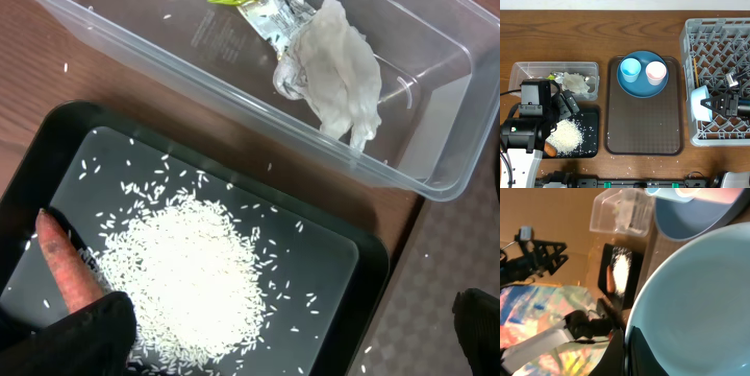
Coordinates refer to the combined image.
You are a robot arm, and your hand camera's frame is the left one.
1. Give me the fingertip distance to the orange carrot seen at (66, 273). I need it in cm.
About 21.9 centimeters.
